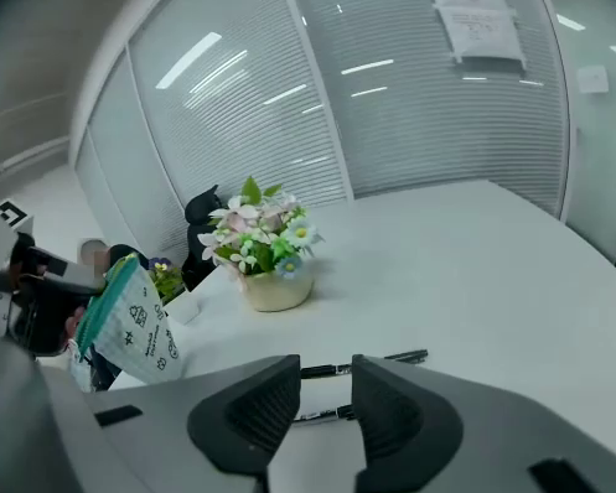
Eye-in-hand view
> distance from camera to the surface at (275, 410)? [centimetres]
7.3 cm.
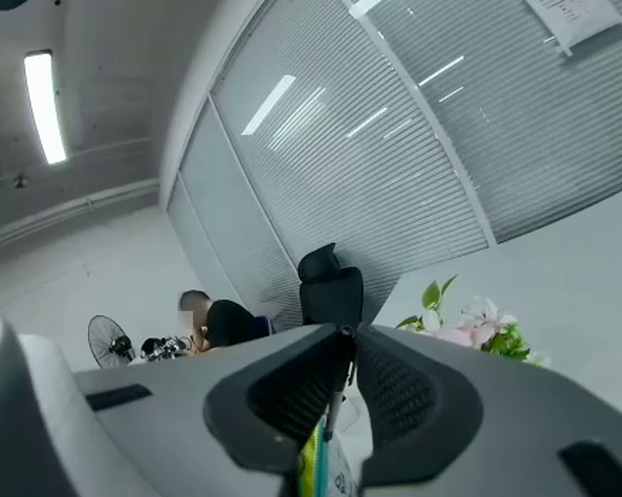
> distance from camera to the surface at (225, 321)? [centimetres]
119.6 cm.
